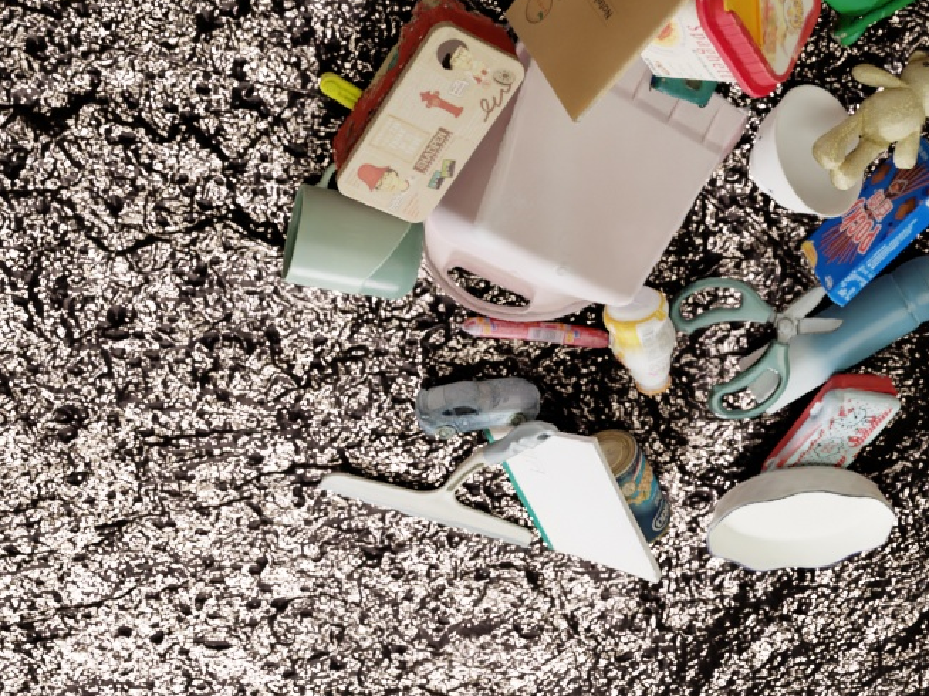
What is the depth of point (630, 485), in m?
1.319
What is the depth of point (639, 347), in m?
1.222
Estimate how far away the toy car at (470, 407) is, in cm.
126.3
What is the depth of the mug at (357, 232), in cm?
111.5
